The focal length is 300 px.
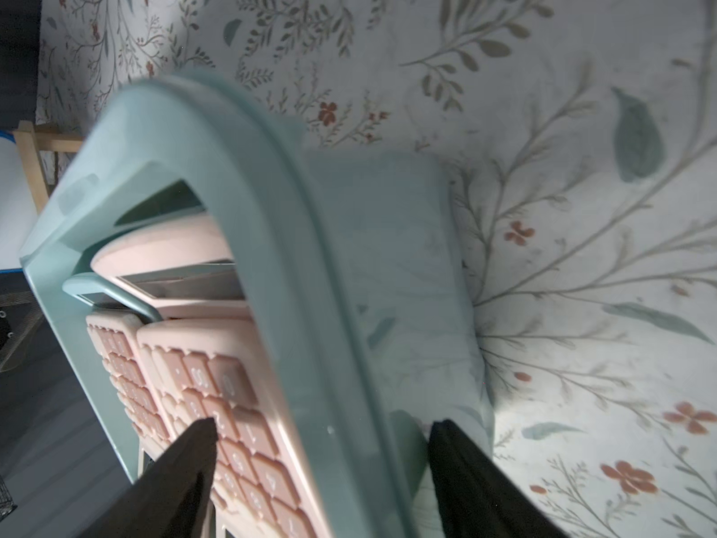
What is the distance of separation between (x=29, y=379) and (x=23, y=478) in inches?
6.75

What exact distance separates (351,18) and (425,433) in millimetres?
198

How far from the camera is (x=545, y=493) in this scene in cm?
21.1

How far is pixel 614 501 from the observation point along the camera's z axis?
0.616 feet

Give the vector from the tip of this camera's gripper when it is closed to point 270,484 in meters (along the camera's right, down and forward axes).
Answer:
(-0.022, 0.024, 0.012)

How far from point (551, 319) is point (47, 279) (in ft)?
1.028

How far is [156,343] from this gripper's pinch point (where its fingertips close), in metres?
0.092

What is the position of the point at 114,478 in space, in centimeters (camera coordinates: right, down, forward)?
(-55.5, 44.4, 62.9)

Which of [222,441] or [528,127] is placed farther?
[528,127]

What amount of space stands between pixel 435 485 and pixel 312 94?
8.16 inches

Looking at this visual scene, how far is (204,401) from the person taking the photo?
116 mm

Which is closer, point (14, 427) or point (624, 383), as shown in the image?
point (624, 383)

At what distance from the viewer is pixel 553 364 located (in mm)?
182

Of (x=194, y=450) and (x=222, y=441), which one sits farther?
(x=222, y=441)

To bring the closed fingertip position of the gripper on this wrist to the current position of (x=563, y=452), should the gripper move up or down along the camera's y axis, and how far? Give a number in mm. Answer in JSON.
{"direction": "down", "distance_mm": 52}

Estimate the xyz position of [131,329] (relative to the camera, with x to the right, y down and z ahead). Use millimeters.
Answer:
(-124, 31, 151)

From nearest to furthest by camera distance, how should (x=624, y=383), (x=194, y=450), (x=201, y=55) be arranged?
(x=194, y=450) < (x=624, y=383) < (x=201, y=55)

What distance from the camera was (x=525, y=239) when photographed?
16.6 centimetres

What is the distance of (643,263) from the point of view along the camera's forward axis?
0.147 metres

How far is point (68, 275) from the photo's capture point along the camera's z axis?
18.2 centimetres

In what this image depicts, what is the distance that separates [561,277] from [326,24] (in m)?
0.187

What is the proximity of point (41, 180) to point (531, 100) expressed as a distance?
0.474m

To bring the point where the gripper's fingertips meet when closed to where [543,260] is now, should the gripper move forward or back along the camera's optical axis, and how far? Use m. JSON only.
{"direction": "forward", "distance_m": 0.071}

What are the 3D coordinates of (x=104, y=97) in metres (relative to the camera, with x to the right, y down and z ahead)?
(-0.312, -0.195, 0.333)

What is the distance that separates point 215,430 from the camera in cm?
9.3

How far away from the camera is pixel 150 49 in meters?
0.262

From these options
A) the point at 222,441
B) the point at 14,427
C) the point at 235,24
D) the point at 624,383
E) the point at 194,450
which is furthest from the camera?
the point at 14,427
